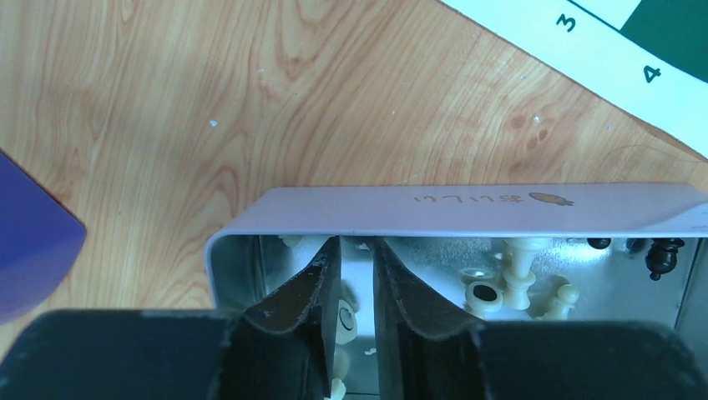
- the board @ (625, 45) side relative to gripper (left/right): right
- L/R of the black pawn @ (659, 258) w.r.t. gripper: right
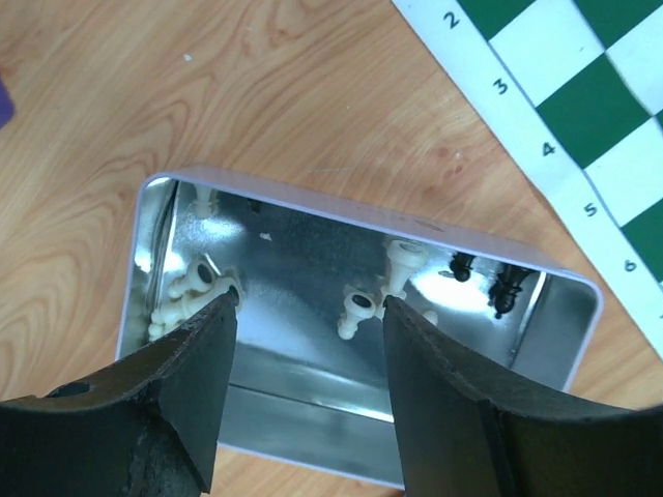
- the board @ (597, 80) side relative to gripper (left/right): right
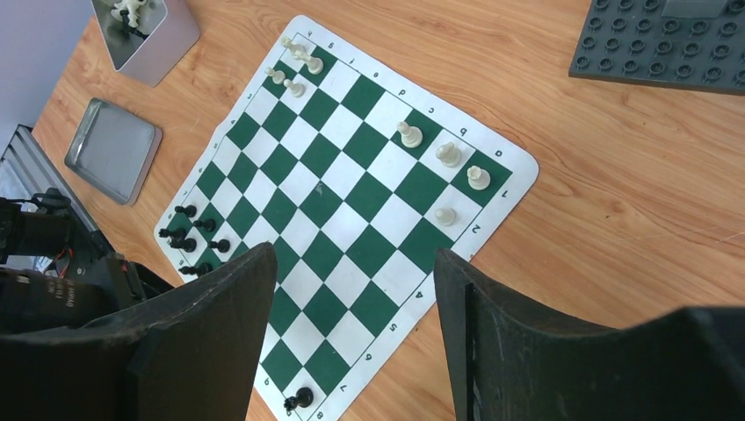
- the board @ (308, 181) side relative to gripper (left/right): left
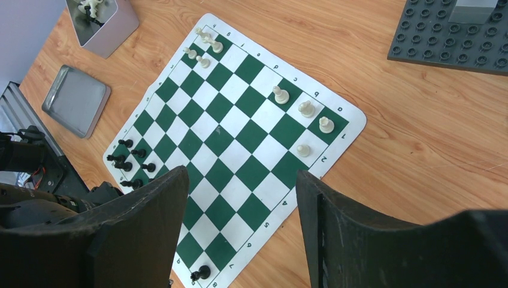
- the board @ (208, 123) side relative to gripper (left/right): left
